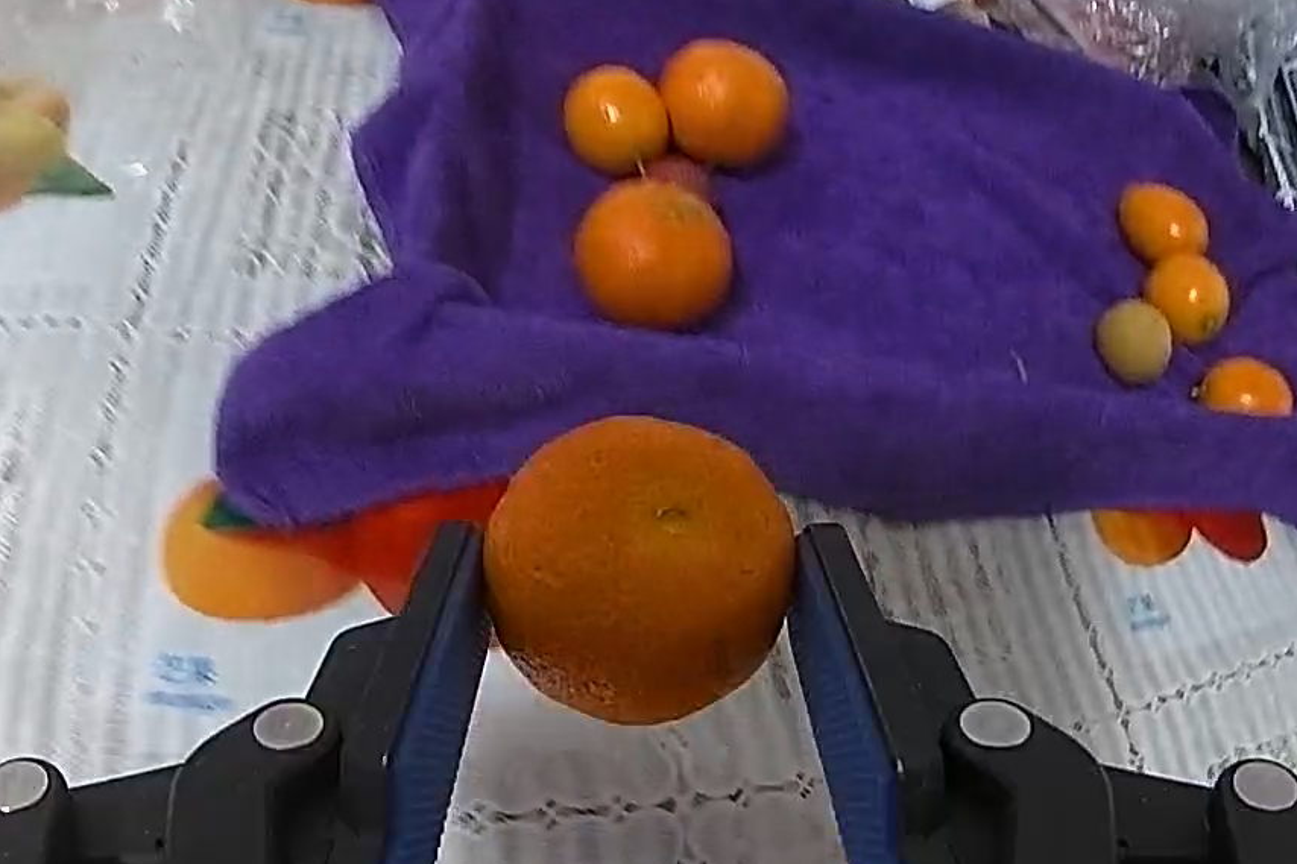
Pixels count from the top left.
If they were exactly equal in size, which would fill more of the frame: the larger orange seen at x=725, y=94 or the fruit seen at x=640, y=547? the fruit
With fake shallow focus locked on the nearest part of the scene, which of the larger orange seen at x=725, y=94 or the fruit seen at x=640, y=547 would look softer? the larger orange
